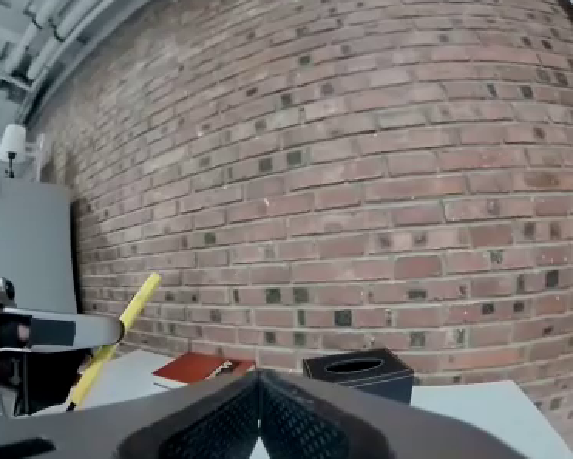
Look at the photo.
What depth would a depth sensor at the camera report for the knife located at column 138, row 302?
7.4 in
Point column 238, row 161 or point column 357, row 99, farther from camera?
point column 238, row 161
Tell me the distance between point column 286, row 254 and the knife located at column 138, row 302.
16.5 in
Is point column 470, row 325 out past 30 in from the camera?
no
For my depth test, please say which of point column 65, row 271 and point column 357, row 363 is the farther object.
point column 65, row 271
Please compute the straight-line distance between point column 357, row 99 and point column 470, row 325.
23.4 in
I'd like the distance from the camera to point column 77, row 368.
5.6 in
